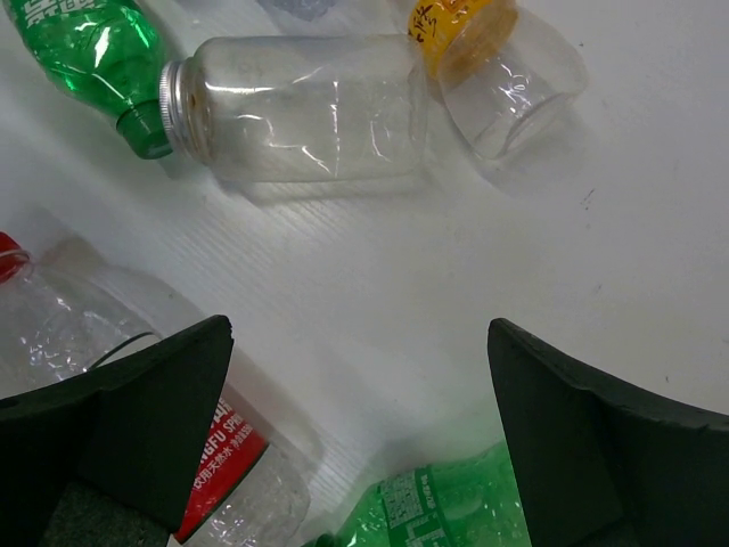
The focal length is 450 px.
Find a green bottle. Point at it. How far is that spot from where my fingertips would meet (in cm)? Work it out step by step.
Where the fingertips would meet: at (357, 327), depth: about 14.9 cm
Green bottle: at (97, 48), depth: about 22.7 cm
Ahead = object depth - fingertip depth = 22.7 - 14.9 = 7.8 cm
Right of the fingertips: about -13.7 cm
Down from the fingertips: about -13.3 cm
Straight-line distance = sqrt(ahead^2 + right^2 + down^2) = sqrt(7.8^2 + (-13.7)^2 + (-13.3)^2) = 20.6 cm
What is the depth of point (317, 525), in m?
0.27
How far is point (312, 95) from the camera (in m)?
0.23
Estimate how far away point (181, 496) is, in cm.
11.3
